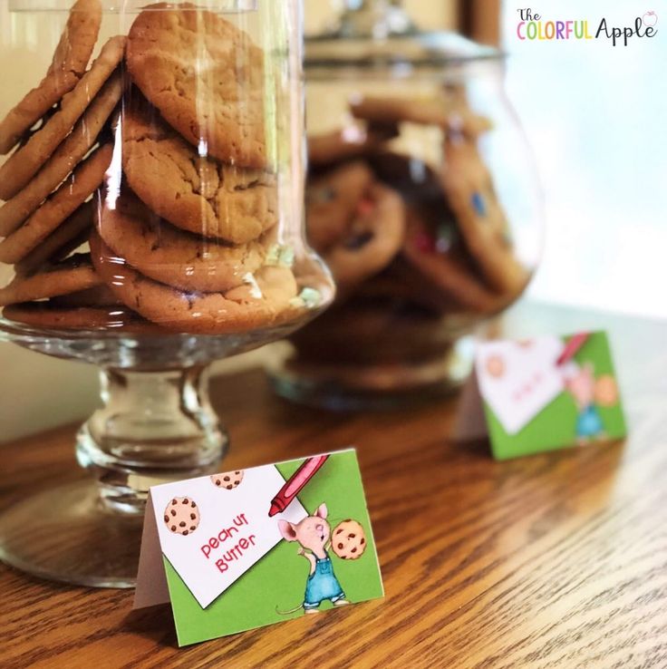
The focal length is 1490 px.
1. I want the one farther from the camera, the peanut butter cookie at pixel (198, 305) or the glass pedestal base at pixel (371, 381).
glass pedestal base
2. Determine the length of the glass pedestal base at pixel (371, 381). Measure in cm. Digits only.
12.8
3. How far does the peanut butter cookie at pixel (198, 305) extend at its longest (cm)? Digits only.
8.5
